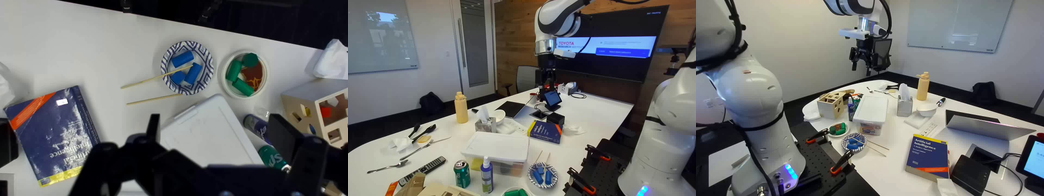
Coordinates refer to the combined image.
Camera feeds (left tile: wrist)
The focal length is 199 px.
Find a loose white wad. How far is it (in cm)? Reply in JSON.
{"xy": [332, 61], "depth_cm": 62.5}
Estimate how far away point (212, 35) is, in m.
0.592
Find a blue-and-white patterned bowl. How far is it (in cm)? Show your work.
Location: (208, 65)
Endpoints: (187, 41), (187, 95)
Apparent size = 95 - 41 = 54 px
Physical size ~ 15.2 cm
Depth = focal length * physical size / apparent size = 199 * 15.2 / 54 = 56.0 cm
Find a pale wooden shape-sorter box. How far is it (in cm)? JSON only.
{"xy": [317, 116], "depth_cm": 50.2}
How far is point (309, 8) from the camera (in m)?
1.388
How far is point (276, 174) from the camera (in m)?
0.091
